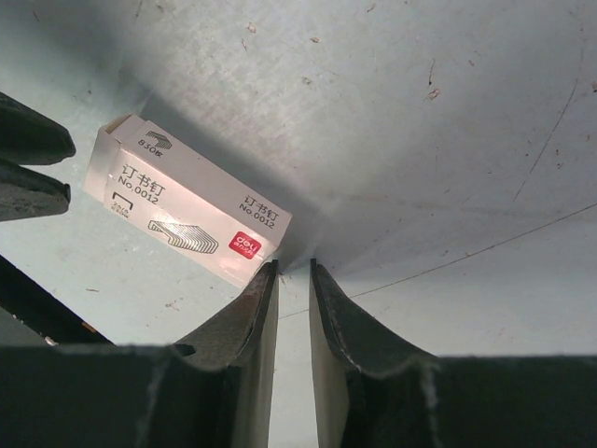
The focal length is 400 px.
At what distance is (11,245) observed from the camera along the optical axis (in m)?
0.179

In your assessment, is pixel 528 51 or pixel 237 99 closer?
pixel 528 51

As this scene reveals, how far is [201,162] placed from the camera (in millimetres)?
123

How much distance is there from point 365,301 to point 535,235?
2.45 inches

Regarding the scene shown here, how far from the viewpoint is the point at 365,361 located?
6.6 centimetres

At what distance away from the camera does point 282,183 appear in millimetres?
130

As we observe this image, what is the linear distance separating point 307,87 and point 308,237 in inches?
2.07

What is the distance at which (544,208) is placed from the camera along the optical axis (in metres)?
0.117

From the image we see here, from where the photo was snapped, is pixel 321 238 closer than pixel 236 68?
No

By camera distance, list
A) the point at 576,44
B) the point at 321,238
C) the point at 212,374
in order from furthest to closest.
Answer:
the point at 321,238, the point at 576,44, the point at 212,374

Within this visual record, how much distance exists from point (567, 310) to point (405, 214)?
68mm

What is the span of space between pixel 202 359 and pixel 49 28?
108 mm

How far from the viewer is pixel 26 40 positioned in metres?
0.118

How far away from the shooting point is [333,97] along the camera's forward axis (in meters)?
0.110

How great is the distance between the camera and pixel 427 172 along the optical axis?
0.118 metres

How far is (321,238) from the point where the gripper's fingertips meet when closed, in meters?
0.018

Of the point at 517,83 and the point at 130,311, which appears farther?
the point at 130,311

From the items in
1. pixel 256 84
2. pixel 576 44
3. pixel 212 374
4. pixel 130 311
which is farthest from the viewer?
pixel 130 311

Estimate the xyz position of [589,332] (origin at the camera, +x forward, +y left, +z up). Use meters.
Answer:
(0.141, -0.103, -0.038)

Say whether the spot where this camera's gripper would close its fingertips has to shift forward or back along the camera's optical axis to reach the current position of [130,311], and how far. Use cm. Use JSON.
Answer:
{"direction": "forward", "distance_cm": 4.0}

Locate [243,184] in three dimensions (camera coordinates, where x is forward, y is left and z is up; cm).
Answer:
(13.3, 1.8, 1.3)

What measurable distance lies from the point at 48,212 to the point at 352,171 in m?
0.086

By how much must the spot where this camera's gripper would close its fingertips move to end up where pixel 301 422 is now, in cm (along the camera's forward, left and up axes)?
(6.9, -0.4, -9.1)

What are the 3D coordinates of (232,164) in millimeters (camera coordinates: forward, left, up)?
(130, 21, 19)

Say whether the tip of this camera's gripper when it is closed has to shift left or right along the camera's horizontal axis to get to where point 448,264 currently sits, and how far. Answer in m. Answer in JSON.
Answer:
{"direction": "right", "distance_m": 0.053}

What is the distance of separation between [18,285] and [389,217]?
191 mm

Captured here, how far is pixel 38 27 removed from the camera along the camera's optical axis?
0.377 ft
